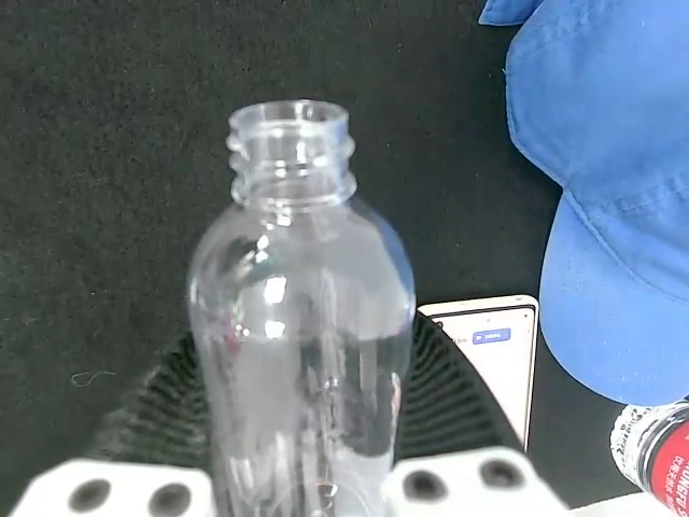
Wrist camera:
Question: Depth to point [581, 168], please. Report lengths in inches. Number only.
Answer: 8.6

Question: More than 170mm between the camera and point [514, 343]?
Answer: yes

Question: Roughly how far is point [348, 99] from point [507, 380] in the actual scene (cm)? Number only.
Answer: 17.5

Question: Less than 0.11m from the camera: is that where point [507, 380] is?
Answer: no

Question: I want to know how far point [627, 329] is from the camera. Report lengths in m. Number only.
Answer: 0.263

